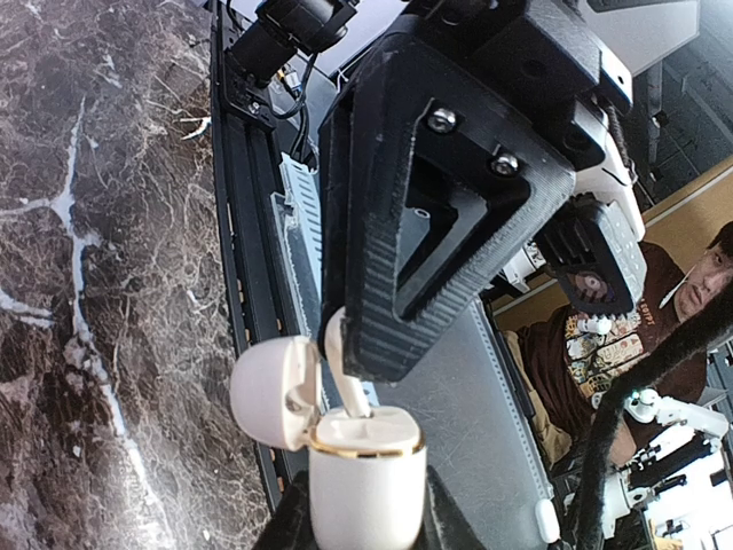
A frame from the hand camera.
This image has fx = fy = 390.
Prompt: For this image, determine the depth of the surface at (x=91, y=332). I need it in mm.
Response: Depth: 156 millimetres.

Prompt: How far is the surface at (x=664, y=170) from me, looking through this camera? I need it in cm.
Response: The camera is 359.0 centimetres from the surface at (x=664, y=170).

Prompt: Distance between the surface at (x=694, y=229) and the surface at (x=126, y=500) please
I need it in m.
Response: I'd say 2.445 metres.

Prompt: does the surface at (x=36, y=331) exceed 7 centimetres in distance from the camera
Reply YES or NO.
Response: YES.

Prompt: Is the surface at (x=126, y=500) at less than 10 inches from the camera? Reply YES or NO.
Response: YES.

